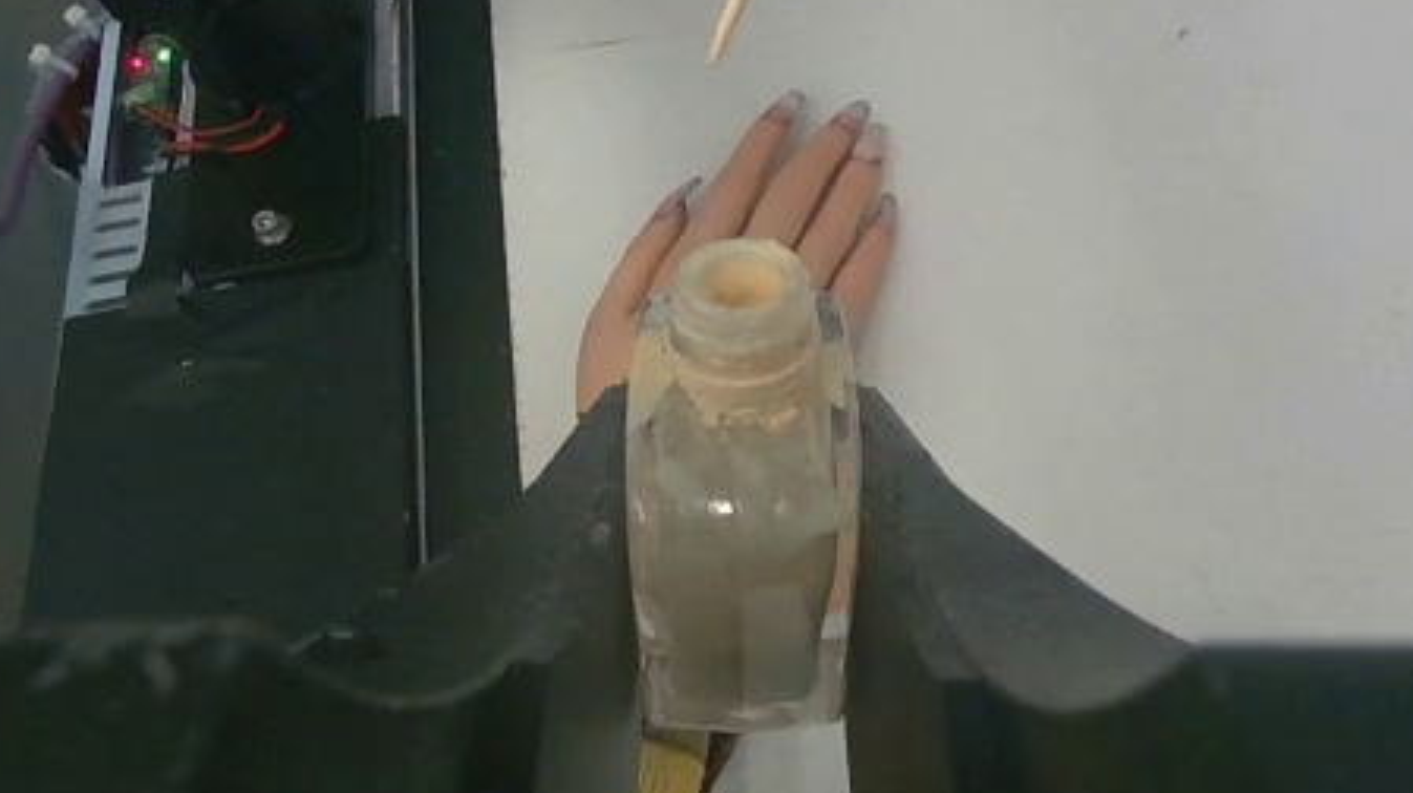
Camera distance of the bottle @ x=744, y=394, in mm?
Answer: 108 millimeters
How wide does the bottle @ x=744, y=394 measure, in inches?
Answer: 0.8 inches
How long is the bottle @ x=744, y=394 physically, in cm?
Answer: 4.5 centimeters
